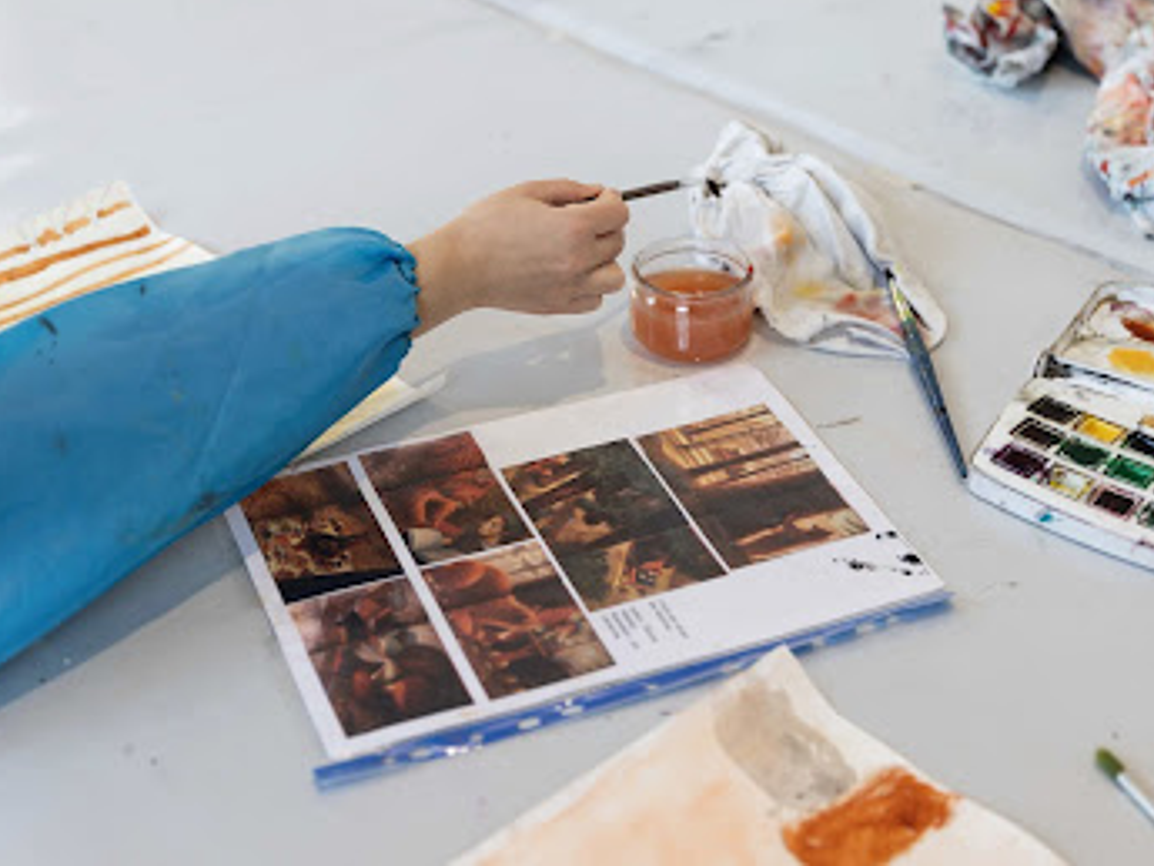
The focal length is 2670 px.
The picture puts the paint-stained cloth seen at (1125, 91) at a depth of 1.46m.
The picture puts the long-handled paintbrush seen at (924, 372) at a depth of 1.29m.
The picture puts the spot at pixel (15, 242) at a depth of 1.39m.
